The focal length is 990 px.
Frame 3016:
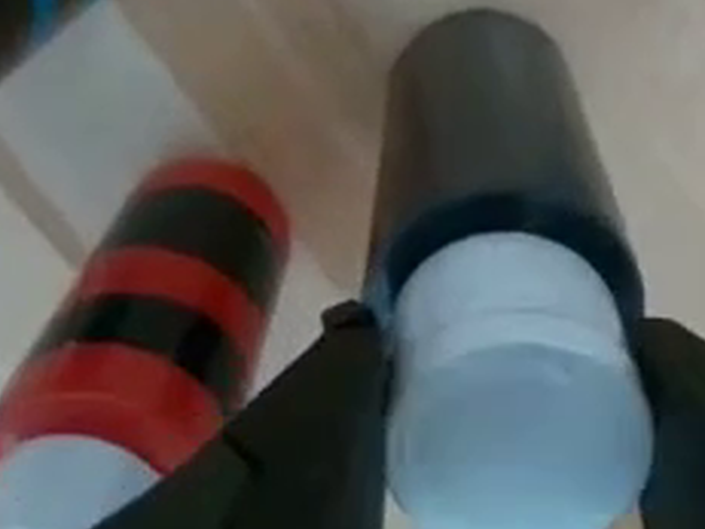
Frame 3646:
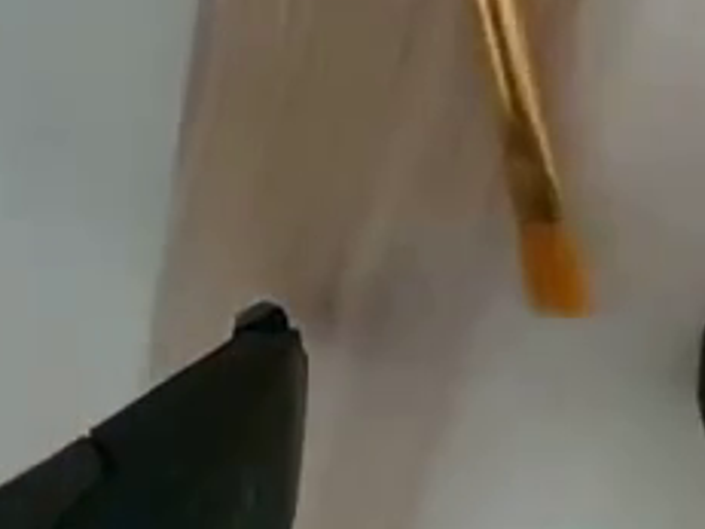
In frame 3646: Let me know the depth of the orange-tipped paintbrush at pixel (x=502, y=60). 0.099m
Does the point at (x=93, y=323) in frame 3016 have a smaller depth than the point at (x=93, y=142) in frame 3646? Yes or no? No
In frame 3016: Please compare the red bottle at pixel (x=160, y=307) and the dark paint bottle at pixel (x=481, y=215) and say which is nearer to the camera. The dark paint bottle
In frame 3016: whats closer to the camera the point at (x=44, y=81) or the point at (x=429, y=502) The point at (x=429, y=502)
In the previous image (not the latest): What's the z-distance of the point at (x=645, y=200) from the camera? 0.190m
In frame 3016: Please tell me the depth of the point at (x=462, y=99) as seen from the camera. 0.136m
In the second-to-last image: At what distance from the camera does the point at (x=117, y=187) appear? 0.199m
